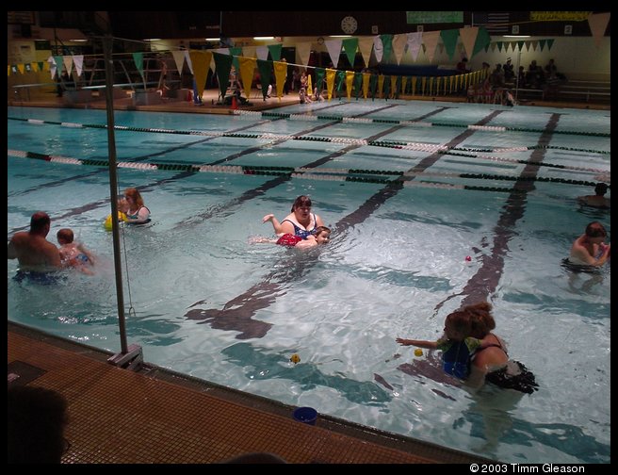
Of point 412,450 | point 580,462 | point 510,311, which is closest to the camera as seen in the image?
point 412,450

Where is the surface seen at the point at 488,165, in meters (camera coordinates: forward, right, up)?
(11.84, 3.89, 1.56)

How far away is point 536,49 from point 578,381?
25.0 m

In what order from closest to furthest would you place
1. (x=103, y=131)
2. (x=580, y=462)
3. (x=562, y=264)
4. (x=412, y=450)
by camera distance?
1. (x=412, y=450)
2. (x=580, y=462)
3. (x=562, y=264)
4. (x=103, y=131)

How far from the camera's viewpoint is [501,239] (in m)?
7.25

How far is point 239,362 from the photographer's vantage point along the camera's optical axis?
445 centimetres

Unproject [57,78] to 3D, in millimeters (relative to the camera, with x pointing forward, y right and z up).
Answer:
(27594, -12685, 8020)

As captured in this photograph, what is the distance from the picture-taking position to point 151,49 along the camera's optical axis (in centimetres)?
2880

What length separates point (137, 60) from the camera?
13656mm

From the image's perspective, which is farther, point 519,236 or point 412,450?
point 519,236

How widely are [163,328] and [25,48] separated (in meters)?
27.6

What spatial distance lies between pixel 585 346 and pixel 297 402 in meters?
2.57

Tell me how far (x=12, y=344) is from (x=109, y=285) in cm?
226

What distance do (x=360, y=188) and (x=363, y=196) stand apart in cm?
58

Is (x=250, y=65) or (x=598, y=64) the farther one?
(x=598, y=64)

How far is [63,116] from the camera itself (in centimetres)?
1956

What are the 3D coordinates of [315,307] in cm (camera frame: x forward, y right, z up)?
(541, 6, -70)

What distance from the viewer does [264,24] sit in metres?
28.2

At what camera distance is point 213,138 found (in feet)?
49.7

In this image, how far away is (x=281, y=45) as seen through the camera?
12.8 metres

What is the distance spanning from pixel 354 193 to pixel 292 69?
2193 centimetres

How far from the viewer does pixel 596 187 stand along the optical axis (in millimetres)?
8273

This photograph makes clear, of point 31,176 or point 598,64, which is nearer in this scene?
point 31,176
